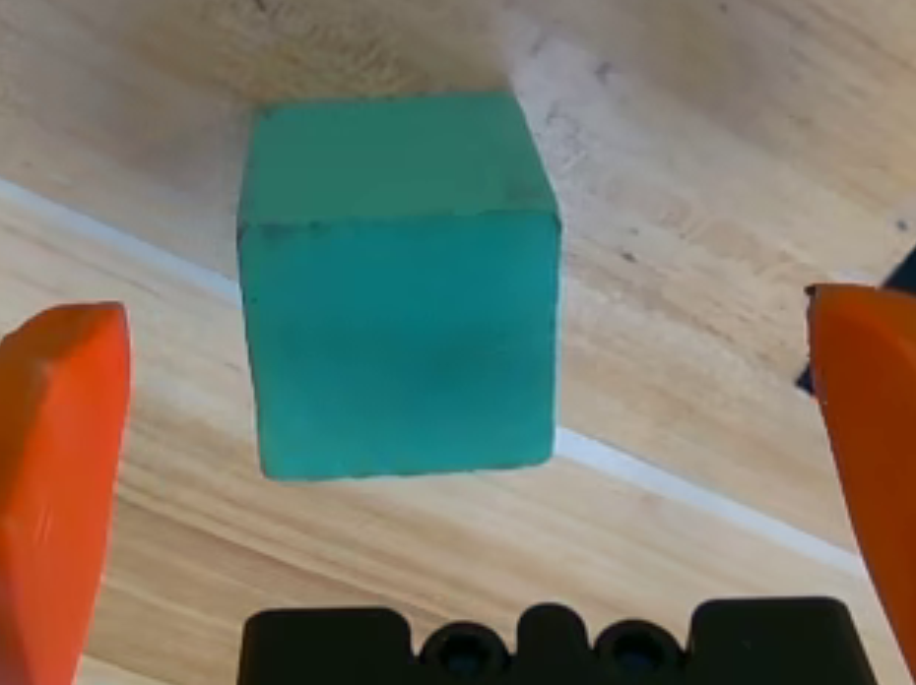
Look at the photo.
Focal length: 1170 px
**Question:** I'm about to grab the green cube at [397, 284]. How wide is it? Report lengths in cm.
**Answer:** Edge to edge, the green cube at [397, 284] spans 4.0 centimeters.

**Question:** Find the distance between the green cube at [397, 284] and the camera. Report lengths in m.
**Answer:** The distance between the lens and the green cube at [397, 284] is 0.146 meters.

